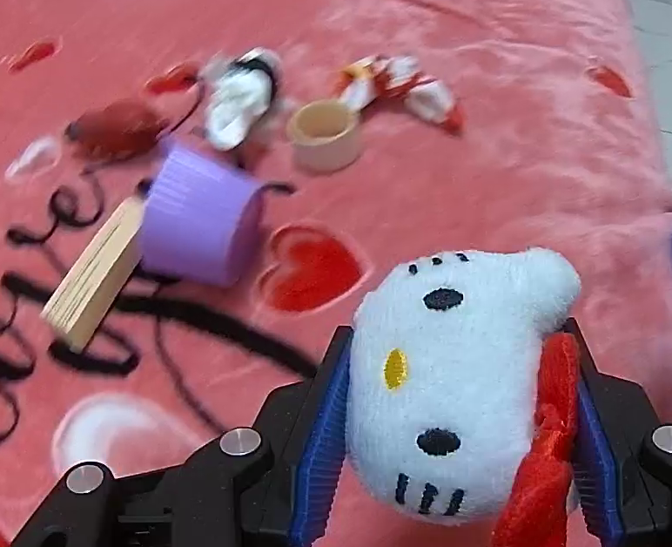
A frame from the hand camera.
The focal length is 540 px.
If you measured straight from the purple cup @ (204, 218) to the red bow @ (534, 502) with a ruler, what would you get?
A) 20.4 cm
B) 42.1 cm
A
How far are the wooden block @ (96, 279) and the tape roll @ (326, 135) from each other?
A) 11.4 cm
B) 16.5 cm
B
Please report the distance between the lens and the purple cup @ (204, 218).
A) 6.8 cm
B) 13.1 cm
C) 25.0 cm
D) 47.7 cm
C
